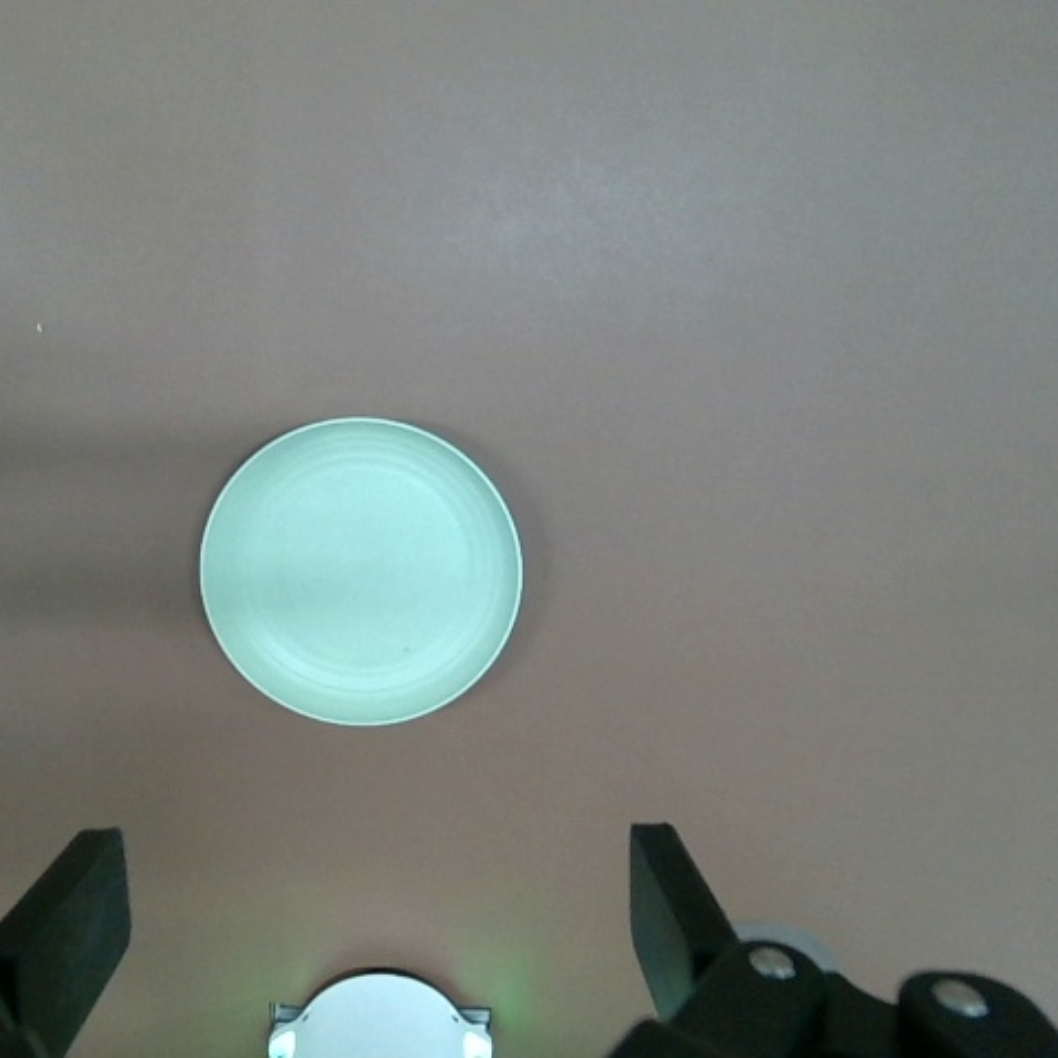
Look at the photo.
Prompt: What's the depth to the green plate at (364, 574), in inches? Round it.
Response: 24 in.

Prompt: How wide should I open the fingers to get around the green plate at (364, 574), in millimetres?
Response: 226 mm.

